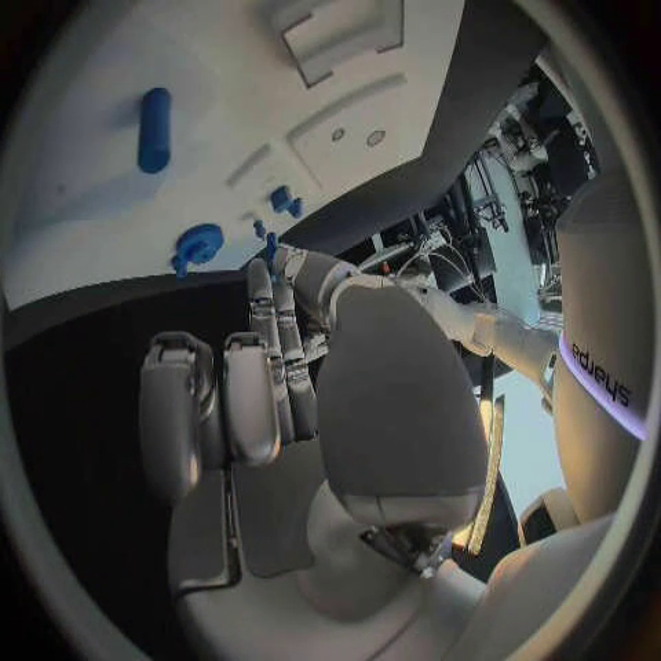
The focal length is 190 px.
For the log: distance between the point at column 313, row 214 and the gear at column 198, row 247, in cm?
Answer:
19.4cm
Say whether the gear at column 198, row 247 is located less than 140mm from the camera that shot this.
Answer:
Nope
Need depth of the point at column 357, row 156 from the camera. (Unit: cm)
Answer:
18.2cm
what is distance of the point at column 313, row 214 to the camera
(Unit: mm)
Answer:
300mm
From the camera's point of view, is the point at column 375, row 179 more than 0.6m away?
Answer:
Nope
